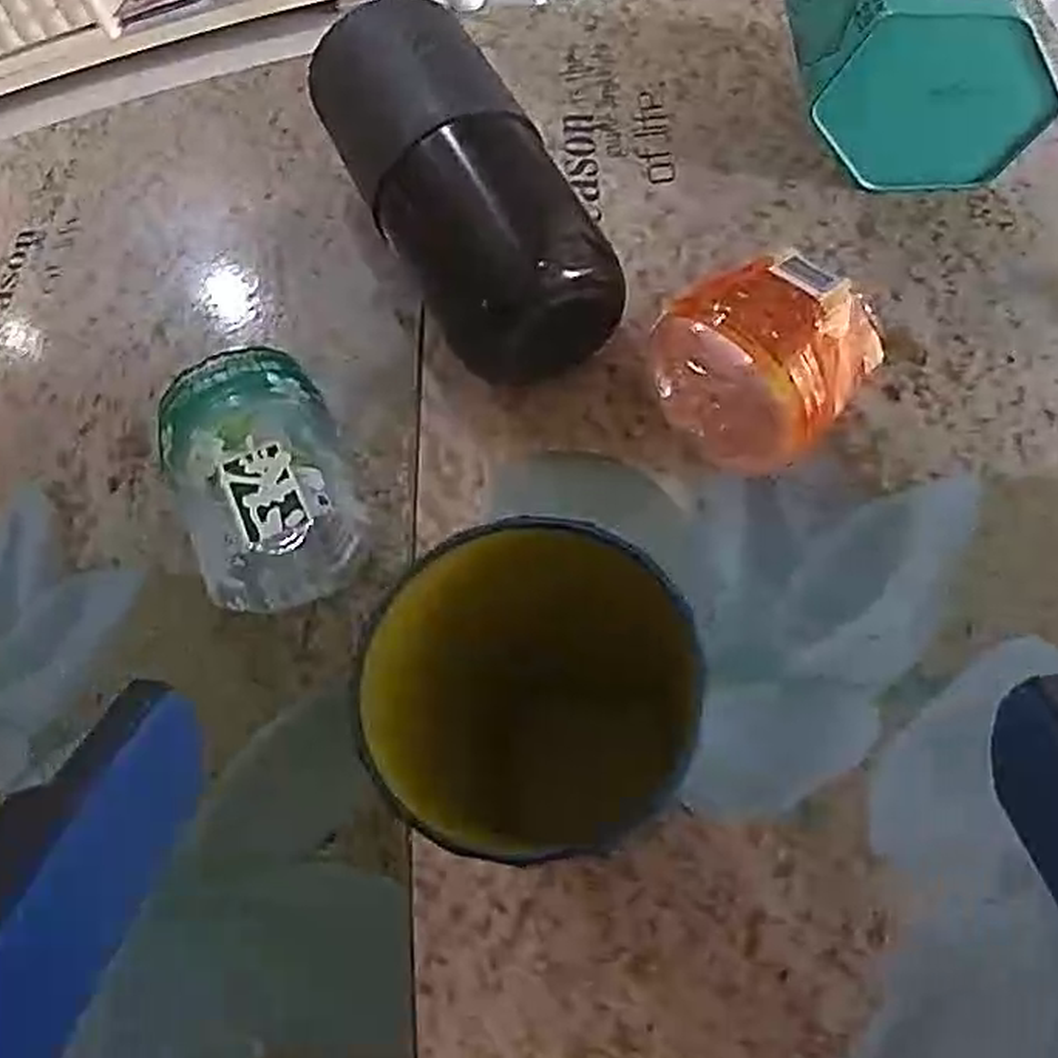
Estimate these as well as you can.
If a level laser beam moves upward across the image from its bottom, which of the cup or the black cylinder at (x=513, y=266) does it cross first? The cup.
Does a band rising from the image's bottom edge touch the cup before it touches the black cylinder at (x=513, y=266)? Yes.
